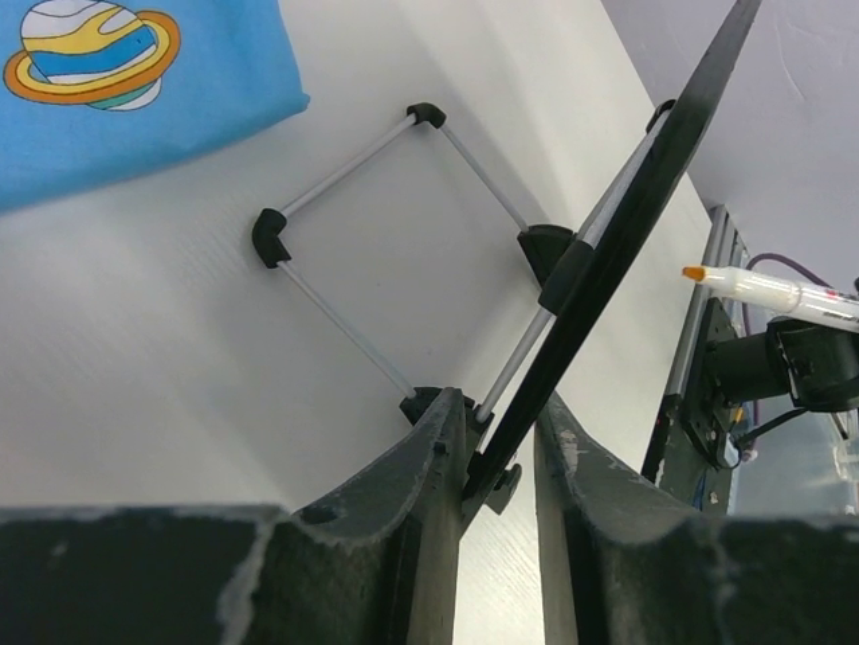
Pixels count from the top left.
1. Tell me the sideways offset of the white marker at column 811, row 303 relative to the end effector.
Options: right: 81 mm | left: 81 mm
right: 81 mm
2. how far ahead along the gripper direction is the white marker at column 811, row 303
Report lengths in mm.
17 mm
